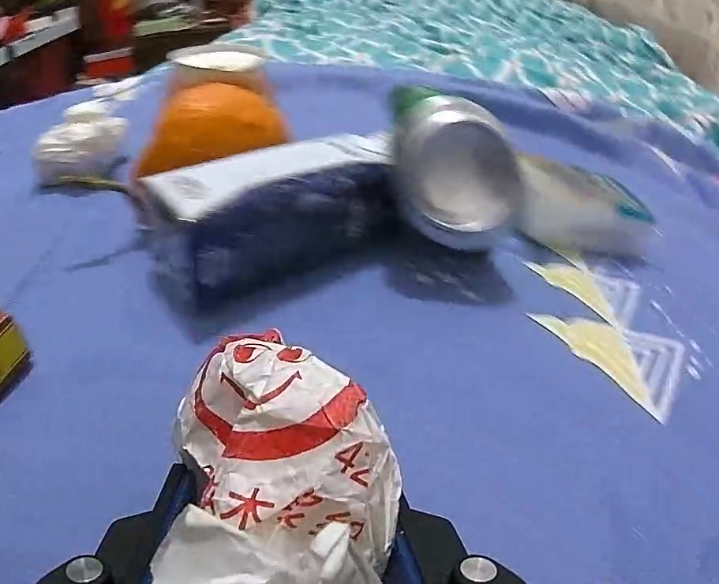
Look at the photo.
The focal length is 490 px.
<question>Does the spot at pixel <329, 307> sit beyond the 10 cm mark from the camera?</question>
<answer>yes</answer>
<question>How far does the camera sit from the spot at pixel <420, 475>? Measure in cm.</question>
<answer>14.9 cm</answer>
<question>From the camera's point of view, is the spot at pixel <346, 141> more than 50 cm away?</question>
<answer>no</answer>
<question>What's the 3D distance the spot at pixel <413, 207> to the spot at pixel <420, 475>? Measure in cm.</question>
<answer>11.1 cm</answer>
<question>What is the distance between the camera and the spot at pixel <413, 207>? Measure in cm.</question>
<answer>20.8 cm</answer>
